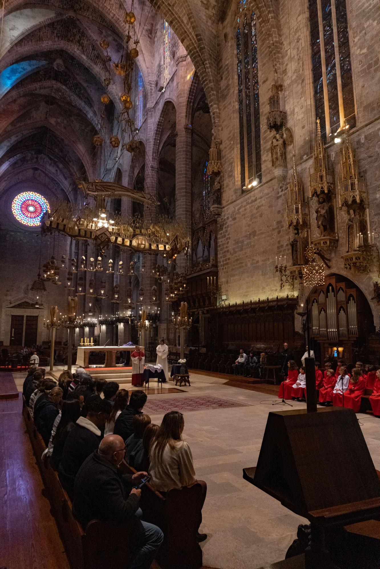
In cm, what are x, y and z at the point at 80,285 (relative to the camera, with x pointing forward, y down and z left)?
(2814, 10, 825)

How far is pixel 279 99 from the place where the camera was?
13.8 meters

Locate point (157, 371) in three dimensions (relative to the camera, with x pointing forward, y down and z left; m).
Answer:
(12.52, 2.92, 1.08)

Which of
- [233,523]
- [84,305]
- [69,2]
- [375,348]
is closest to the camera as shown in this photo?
[233,523]

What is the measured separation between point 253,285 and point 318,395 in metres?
7.10

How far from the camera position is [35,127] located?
33281 millimetres

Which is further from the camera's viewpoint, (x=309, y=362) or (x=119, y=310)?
(x=119, y=310)

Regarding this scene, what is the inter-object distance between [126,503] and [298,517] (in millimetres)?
2019

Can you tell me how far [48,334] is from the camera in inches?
1422

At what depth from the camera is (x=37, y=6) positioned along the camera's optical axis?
23.3 m

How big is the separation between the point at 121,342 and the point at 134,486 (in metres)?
26.8

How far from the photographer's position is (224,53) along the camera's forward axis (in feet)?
60.3

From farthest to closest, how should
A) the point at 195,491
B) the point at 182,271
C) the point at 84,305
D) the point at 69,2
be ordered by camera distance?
the point at 84,305
the point at 69,2
the point at 182,271
the point at 195,491

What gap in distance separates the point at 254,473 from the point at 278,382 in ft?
34.9

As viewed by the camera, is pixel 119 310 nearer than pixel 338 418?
No

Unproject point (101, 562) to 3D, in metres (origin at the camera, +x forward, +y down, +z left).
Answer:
(1.97, 1.46, 0.47)

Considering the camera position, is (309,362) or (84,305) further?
(84,305)

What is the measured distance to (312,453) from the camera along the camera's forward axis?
1.83 meters

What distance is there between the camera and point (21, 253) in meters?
36.5

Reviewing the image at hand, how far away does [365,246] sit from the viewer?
32.5ft

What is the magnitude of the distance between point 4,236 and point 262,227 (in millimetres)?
29633

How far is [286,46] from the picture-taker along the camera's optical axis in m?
13.9

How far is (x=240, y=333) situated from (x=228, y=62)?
12.9 meters
